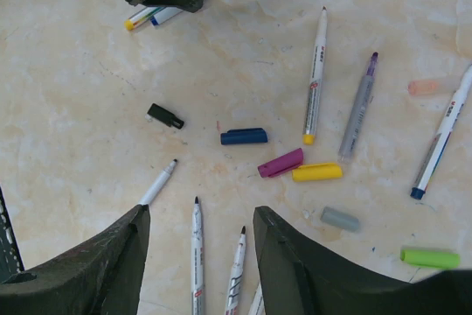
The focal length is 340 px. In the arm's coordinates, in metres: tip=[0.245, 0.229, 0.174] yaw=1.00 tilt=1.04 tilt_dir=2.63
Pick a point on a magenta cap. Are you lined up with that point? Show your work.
Magenta cap: pixel (292, 160)
Going straight down, the gripper lands at: (221, 217)
Offset right in the picture ≈ 0.063 m
Offset up in the picture ≈ 0.049 m
Picture right, in the arm's axes = (cos(yaw), sin(yaw)) = (cos(1.00), sin(1.00)) = (0.540, 0.841)
Picture up, in the arm's axes = (-sin(yaw), cos(yaw)) = (-0.841, 0.540)
Move = offset right · picture right + offset up · picture up = 0.063 · (0.540, 0.841) + 0.049 · (-0.841, 0.540) = (-0.007, 0.079) m
Goal = tip + move = (0.245, 0.229) + (-0.007, 0.079) = (0.238, 0.308) m
Length of the move = √((-0.007)² + 0.079²) = 0.079 m
Lined up (within 0.02 m)? 0.079 ≥ 0.02, so no
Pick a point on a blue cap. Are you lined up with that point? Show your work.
Blue cap: pixel (253, 136)
Going straight down, the gripper lands at: (221, 217)
Offset right in the picture ≈ 0.028 m
Offset up in the picture ≈ 0.071 m
Picture right, in the arm's axes = (cos(yaw), sin(yaw)) = (cos(1.00), sin(1.00)) = (0.540, 0.841)
Picture up, in the arm's axes = (-sin(yaw), cos(yaw)) = (-0.841, 0.540)
Move = offset right · picture right + offset up · picture up = 0.028 · (0.540, 0.841) + 0.071 · (-0.841, 0.540) = (-0.045, 0.062) m
Goal = tip + move = (0.245, 0.229) + (-0.045, 0.062) = (0.200, 0.291) m
Length of the move = √((-0.045)² + 0.062²) = 0.077 m
Lined up (within 0.02 m)? 0.077 ≥ 0.02, so no
